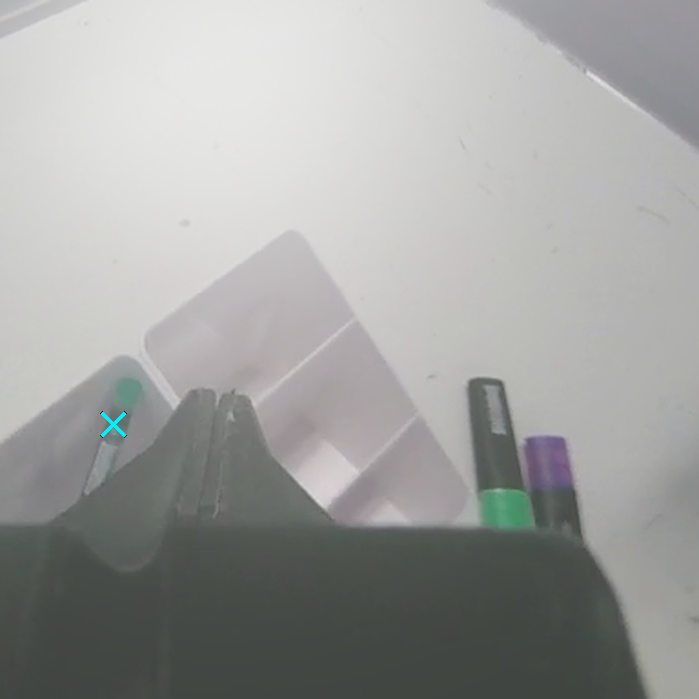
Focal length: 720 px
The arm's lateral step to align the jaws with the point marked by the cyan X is 4.9 cm left.
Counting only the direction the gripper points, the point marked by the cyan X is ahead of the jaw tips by 7.4 cm.
